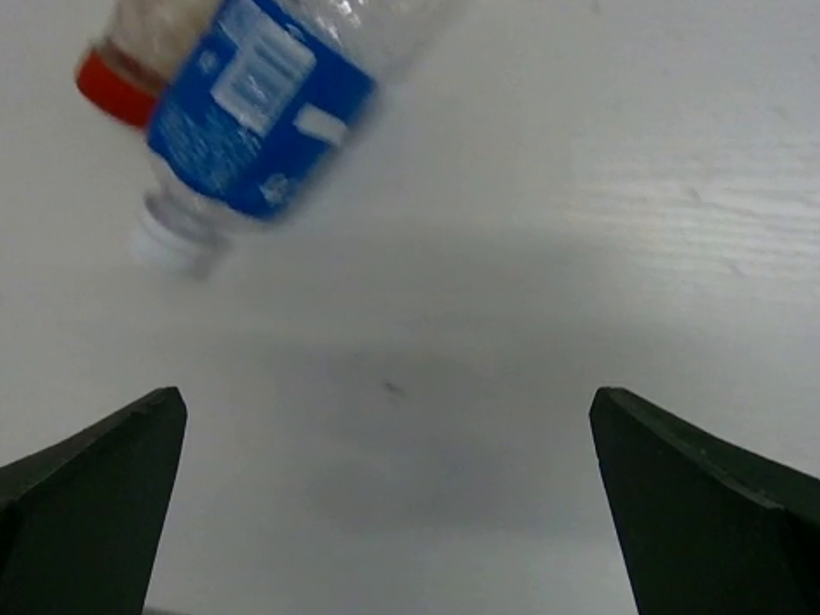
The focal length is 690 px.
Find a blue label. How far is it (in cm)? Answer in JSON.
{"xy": [265, 96], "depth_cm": 23.0}
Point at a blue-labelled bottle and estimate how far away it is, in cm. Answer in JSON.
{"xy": [300, 47], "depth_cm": 22.6}
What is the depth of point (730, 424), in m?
0.25
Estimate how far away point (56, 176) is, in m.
0.33
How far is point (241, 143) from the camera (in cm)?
23.5
